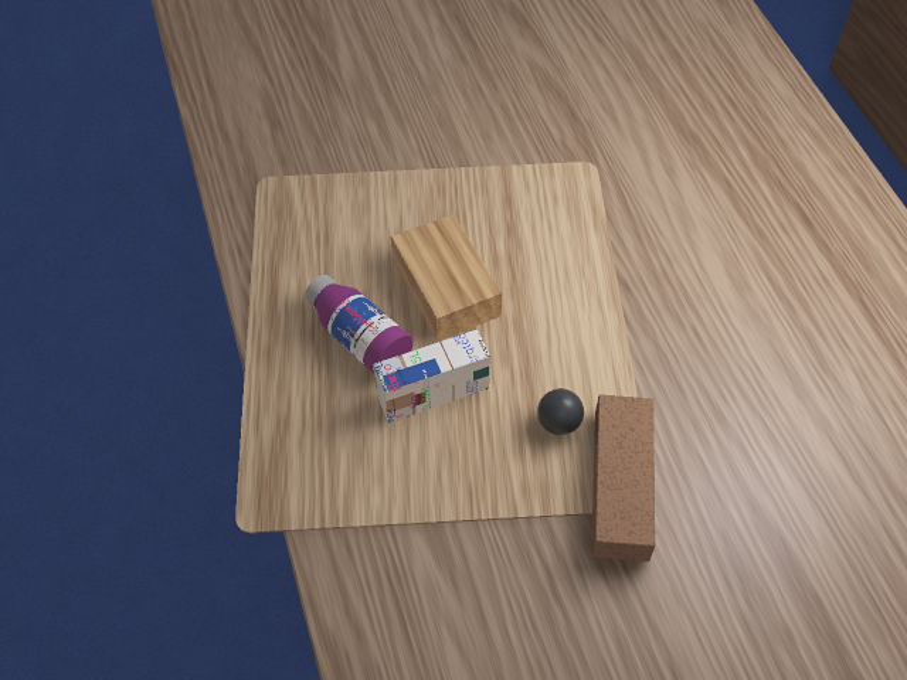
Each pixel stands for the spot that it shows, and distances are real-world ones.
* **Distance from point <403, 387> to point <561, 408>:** 0.133 metres
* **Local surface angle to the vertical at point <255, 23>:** 90°
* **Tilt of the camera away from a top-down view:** 34°
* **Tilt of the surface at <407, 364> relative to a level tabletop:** 0°
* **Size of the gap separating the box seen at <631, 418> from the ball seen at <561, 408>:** 0.011 metres
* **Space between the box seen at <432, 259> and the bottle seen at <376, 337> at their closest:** 0.026 metres
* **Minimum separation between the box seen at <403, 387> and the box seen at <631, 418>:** 0.095 metres
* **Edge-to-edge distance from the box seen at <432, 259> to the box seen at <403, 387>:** 0.034 metres
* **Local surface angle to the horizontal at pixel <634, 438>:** 0°
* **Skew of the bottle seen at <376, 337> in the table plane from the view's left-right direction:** 46°
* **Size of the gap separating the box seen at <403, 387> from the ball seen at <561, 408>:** 0.049 metres
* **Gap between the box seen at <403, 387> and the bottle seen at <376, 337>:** 0.010 metres
